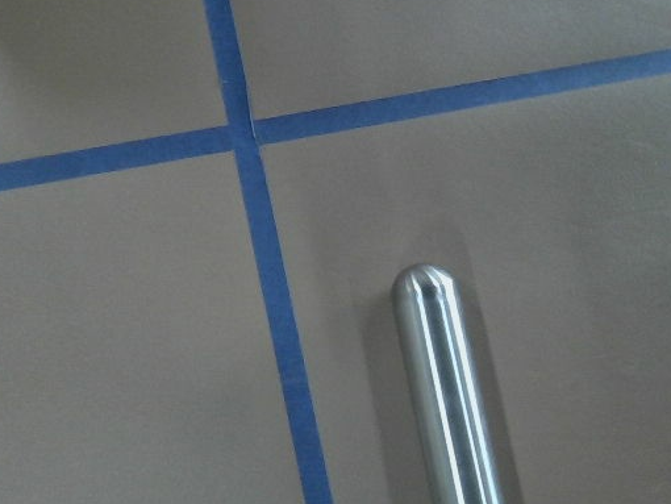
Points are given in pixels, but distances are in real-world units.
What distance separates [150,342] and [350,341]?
0.072 metres

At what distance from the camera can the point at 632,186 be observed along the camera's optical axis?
0.787 ft

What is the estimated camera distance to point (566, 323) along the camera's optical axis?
0.768 feet

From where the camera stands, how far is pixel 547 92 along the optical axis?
0.239 meters

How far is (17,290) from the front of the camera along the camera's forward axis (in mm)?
216

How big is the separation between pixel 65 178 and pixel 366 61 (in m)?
0.119

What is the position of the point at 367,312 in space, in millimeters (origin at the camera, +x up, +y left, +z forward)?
(-22, -12, 227)

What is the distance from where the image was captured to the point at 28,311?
0.708ft

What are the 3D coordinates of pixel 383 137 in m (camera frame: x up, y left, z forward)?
(0.044, -0.018, 0.232)

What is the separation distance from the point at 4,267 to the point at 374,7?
0.545 ft

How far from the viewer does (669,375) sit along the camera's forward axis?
0.237 meters

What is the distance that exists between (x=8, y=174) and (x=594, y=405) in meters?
0.232

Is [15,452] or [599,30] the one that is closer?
[15,452]

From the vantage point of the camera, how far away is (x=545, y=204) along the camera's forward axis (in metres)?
0.236

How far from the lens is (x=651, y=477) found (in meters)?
0.234

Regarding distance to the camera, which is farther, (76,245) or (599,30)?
(599,30)

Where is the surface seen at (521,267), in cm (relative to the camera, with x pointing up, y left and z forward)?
(-0.6, -7.1, 23.4)

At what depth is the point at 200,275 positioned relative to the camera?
22.2cm

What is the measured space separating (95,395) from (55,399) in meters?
0.013

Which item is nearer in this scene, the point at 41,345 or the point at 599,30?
the point at 41,345

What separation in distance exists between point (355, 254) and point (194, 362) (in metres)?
0.070
